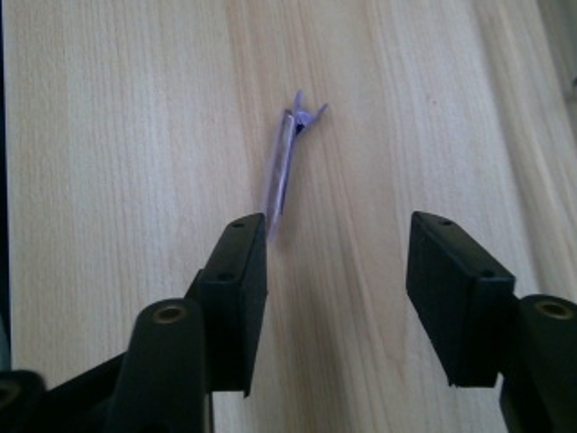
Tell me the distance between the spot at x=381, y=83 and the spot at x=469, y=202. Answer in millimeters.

~54mm

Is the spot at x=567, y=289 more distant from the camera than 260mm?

no

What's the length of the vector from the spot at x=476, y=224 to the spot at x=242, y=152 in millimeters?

~85mm

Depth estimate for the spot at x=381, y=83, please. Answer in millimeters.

~143mm

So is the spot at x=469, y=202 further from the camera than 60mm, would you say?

yes

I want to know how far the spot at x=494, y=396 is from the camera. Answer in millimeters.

~123mm

